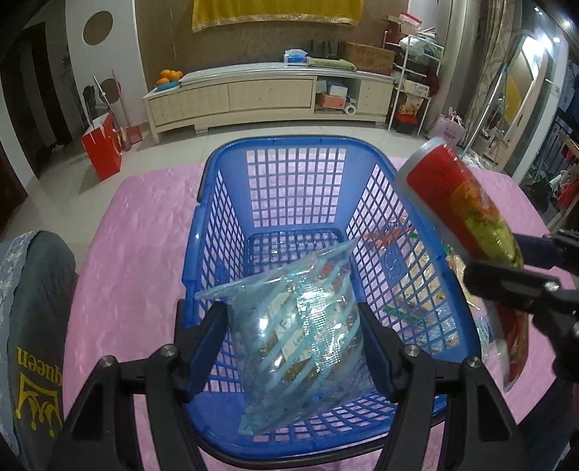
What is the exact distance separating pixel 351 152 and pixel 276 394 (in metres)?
0.236

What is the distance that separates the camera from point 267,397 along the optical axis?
0.265 feet

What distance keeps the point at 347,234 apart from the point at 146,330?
0.280m

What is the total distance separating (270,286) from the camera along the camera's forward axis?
9.8 cm

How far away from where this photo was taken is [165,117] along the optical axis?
1215 mm

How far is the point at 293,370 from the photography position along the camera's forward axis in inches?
3.02

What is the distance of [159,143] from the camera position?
1.339 meters

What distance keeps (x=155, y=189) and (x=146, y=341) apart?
0.901 feet

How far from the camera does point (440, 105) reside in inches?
51.35

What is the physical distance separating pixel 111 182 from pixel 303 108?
134.1 centimetres

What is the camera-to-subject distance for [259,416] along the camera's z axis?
0.083 m

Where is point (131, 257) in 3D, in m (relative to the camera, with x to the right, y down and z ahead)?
(-0.228, 0.029, 0.273)

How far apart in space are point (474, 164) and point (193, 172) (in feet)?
6.467

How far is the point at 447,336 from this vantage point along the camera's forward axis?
0.118 metres

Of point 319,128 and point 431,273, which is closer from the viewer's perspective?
point 431,273

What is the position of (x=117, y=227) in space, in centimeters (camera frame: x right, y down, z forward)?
(-29.1, -1.7, 30.8)

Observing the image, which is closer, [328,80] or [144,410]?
[144,410]

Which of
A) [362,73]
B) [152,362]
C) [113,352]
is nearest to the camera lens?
[152,362]

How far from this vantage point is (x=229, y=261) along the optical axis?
217 millimetres

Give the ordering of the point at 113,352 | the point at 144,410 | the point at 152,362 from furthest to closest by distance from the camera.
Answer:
the point at 113,352
the point at 144,410
the point at 152,362

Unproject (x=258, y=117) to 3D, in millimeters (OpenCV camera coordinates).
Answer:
(-206, -790, 1385)

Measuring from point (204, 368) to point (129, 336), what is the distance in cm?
21.4
